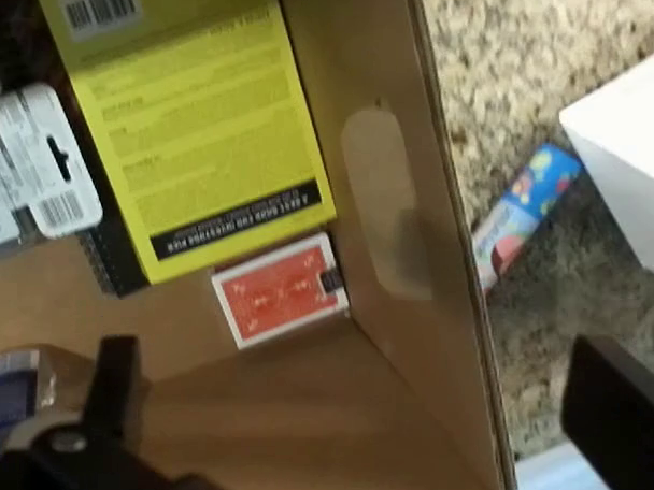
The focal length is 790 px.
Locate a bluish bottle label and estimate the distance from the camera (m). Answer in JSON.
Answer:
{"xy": [3, 392], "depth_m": 0.494}

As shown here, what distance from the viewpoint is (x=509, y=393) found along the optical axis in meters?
0.59

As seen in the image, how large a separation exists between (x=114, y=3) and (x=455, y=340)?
0.28m

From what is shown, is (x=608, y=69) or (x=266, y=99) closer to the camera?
(x=266, y=99)

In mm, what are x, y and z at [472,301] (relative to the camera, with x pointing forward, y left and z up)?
(356, -62, -25)

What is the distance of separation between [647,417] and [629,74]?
0.51 metres

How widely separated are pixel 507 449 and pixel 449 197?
13.1 centimetres

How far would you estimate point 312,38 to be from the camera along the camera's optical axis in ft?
1.52

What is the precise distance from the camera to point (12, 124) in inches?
19.38

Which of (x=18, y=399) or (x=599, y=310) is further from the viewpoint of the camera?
(x=599, y=310)

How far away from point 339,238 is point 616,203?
0.666 feet

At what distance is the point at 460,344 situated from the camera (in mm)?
389

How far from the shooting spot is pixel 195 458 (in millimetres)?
505

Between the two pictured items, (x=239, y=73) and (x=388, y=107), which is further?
(x=239, y=73)

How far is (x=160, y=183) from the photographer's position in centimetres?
51.6

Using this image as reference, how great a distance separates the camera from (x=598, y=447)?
0.16 meters

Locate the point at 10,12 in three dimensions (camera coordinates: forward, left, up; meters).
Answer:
(0.486, 0.201, 0.148)

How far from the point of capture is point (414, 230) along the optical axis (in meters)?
0.38

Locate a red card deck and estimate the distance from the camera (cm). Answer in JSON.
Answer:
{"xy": [281, 291], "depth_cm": 59.3}

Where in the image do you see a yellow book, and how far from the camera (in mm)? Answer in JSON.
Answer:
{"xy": [192, 97], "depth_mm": 504}
